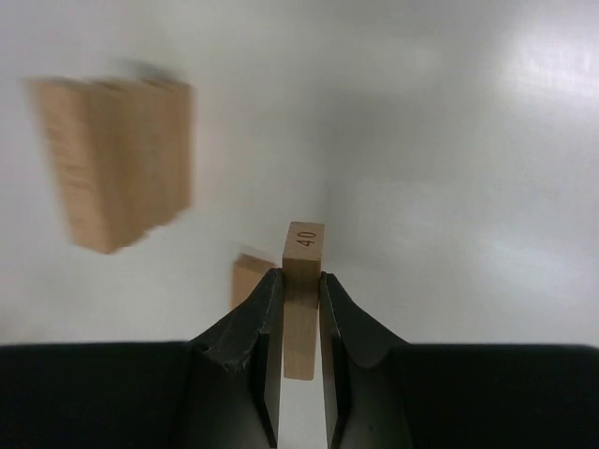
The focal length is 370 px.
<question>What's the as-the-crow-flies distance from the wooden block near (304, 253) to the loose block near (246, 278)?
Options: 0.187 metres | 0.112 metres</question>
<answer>0.112 metres</answer>
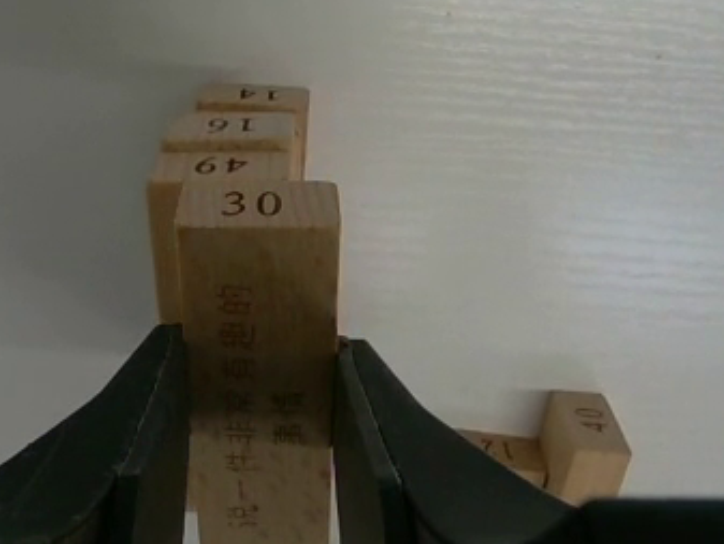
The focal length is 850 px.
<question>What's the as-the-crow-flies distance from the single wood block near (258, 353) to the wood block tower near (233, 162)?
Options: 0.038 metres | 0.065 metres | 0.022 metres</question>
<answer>0.038 metres</answer>
